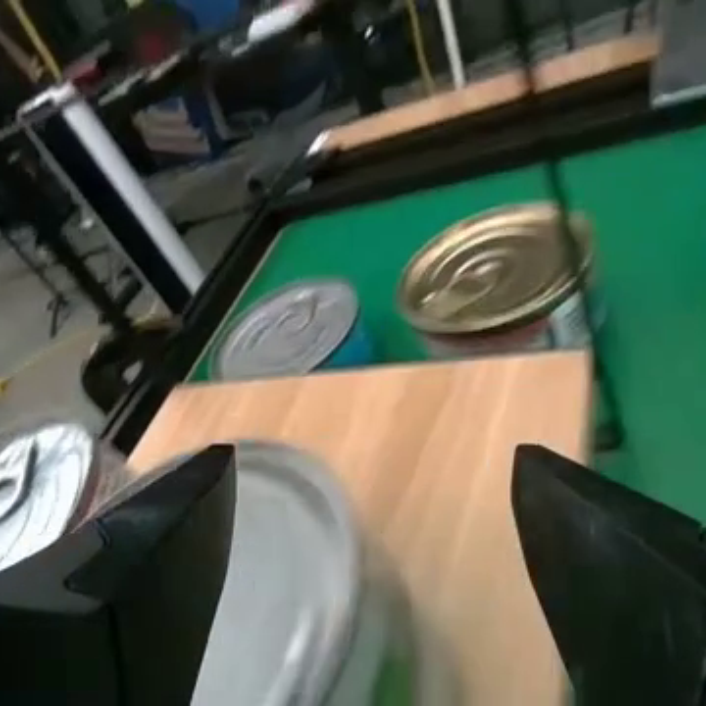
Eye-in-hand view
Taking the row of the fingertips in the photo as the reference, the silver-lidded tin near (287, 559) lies below it.
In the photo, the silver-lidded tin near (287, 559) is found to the left of the gripper.
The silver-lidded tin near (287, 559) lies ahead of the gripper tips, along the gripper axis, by 0.3 inches.
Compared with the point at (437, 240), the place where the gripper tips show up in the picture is lower.
